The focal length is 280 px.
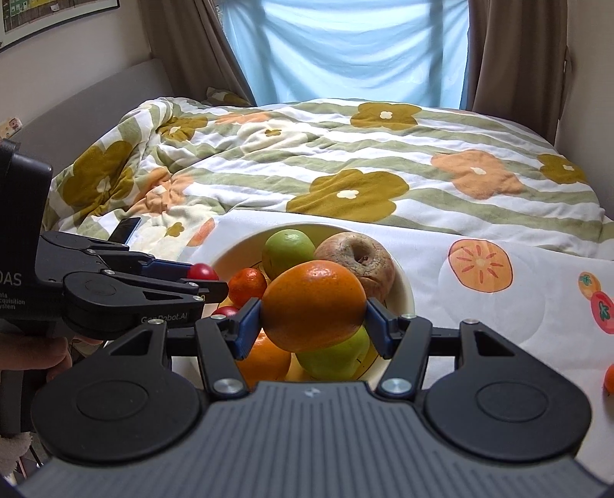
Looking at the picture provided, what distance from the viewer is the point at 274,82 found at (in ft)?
4.776

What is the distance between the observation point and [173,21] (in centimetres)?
112.5

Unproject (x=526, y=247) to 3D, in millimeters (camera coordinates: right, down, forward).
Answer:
(274, 15, 288)

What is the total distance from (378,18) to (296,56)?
1.616 ft

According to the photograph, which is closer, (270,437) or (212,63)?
(270,437)

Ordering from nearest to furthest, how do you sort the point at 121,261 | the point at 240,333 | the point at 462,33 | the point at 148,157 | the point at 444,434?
the point at 444,434
the point at 240,333
the point at 121,261
the point at 148,157
the point at 462,33

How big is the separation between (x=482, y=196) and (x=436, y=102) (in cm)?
94.0

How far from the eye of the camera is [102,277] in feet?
0.438

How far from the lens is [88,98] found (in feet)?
2.820

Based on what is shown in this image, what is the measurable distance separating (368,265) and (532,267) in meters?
0.224

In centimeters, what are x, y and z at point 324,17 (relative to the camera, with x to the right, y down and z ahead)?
(6.8, -111.4, 114.7)

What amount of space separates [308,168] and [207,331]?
779 mm

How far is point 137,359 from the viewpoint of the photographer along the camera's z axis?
2.33 inches

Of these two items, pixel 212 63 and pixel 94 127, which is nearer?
pixel 94 127

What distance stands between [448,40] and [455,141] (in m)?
0.723

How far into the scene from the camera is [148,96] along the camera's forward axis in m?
1.200

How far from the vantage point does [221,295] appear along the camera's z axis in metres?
0.222

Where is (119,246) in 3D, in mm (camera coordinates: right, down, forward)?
(-158, 9, 200)

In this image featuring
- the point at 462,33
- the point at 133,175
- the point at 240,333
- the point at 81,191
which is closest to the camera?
the point at 240,333

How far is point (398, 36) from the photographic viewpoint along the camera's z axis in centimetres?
113.4

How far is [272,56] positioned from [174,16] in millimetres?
649

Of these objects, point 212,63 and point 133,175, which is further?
point 212,63

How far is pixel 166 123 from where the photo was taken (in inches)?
41.70
